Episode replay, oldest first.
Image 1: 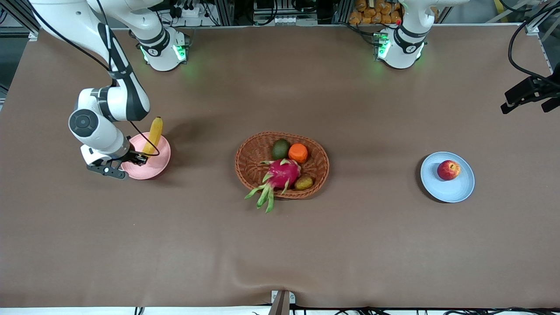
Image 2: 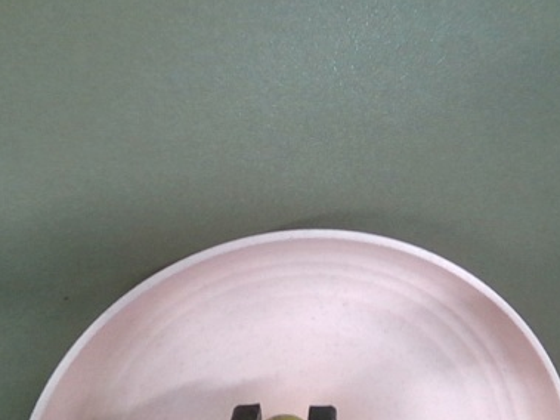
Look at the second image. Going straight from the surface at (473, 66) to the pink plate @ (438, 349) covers 10.3 cm.
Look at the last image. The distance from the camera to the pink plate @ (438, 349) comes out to 20.1 cm.
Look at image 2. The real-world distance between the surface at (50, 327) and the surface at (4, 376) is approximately 2.4 cm.
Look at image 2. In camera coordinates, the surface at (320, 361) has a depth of 20.3 cm.
